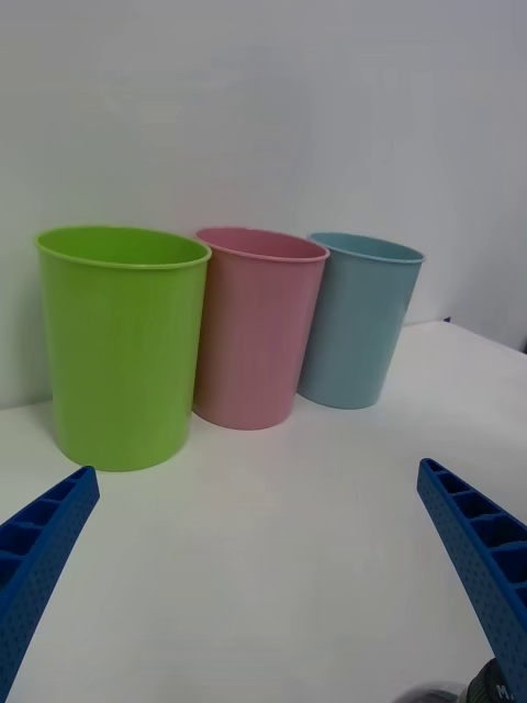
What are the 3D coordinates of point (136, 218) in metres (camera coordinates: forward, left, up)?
(0.513, 0.149, 0.162)

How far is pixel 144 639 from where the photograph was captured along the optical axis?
0.304 meters

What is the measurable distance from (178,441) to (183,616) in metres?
0.195

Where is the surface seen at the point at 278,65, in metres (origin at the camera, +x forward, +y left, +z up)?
(0.531, -0.020, 0.358)

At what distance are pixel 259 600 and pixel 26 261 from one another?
40.8 centimetres

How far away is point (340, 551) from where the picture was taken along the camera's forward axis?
1.298ft

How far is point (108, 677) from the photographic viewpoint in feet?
0.918

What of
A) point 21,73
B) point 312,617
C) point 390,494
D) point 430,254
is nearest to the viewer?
point 312,617

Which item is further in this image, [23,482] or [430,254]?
[430,254]

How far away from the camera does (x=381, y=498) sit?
0.470 m

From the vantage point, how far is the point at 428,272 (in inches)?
37.34

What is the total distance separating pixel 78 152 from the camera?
0.446 meters

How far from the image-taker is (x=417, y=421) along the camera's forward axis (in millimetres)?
627

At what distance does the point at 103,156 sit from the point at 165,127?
7.8 cm

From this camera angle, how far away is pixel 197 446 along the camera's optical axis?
0.511 m

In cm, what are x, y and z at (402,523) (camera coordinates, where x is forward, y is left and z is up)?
(43.9, -14.4, -17.4)

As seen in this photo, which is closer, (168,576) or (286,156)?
(168,576)

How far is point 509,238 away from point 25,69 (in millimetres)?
1109

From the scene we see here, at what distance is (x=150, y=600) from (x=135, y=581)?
2.2 centimetres

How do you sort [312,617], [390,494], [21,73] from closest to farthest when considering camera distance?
[312,617], [21,73], [390,494]

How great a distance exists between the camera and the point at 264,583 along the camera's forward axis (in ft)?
1.169

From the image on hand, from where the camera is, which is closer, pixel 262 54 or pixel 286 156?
pixel 262 54

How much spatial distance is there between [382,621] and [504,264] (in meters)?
1.073
